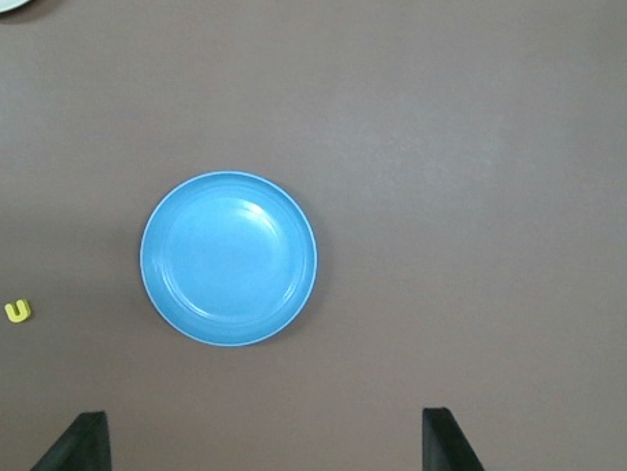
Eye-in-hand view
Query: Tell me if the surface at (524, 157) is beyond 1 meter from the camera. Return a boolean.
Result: False
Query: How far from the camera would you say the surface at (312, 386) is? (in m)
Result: 0.630 meters.
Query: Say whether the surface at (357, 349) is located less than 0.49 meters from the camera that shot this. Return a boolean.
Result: False
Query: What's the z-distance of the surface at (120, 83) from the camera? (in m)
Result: 0.598 meters.
